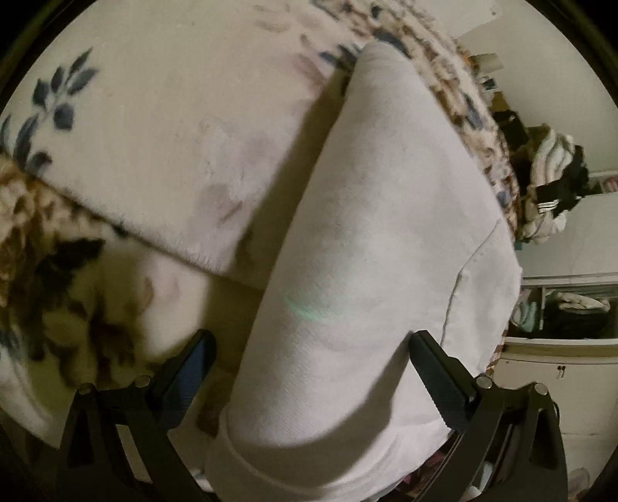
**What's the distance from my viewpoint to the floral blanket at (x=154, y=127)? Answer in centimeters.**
7.7 cm

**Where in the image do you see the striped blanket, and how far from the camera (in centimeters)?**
No striped blanket visible

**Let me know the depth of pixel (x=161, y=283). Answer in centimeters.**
9.2 cm

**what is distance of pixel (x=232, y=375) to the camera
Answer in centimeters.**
11.0 cm

